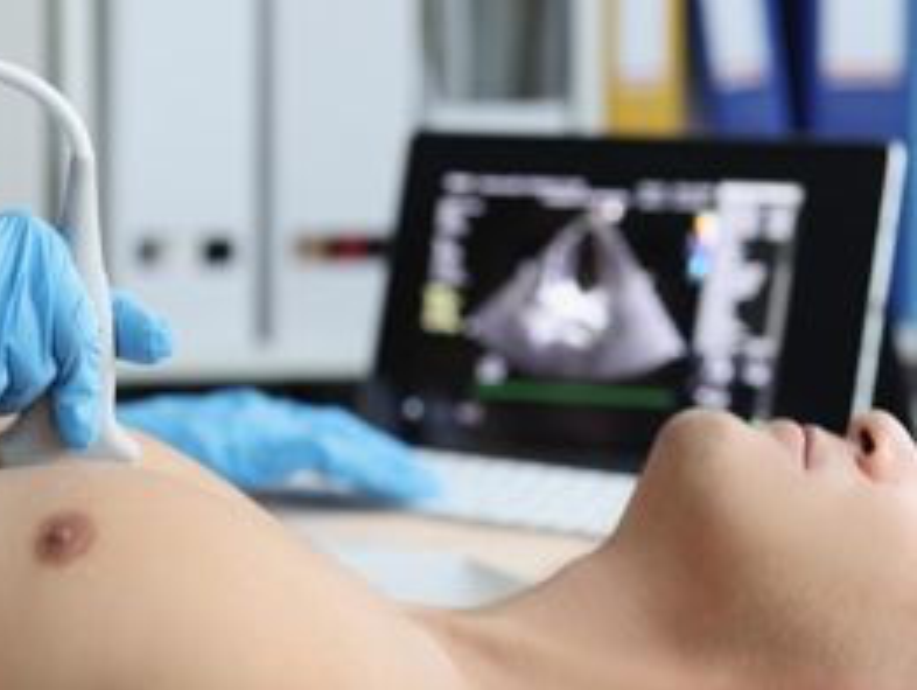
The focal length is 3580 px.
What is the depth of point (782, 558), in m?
1.38
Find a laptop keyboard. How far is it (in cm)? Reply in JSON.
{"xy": [526, 492], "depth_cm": 200.4}
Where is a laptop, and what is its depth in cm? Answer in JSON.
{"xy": [621, 302], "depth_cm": 204.2}
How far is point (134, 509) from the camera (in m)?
1.33
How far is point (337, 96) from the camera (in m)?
2.56
